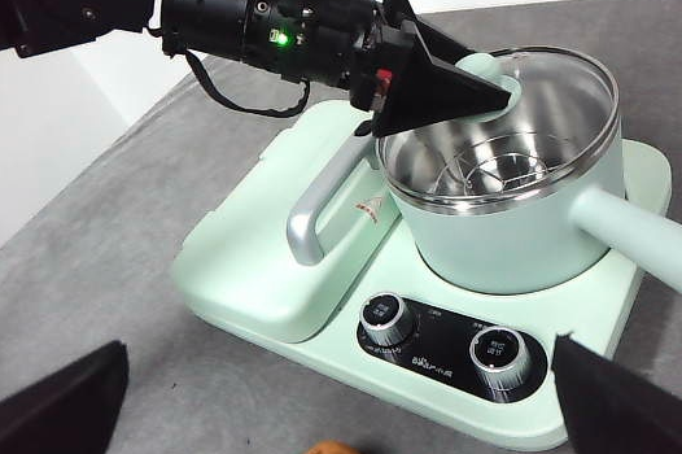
What is the distance that the fingertips are from the lid at pixel (468, 166)?

About 326 mm

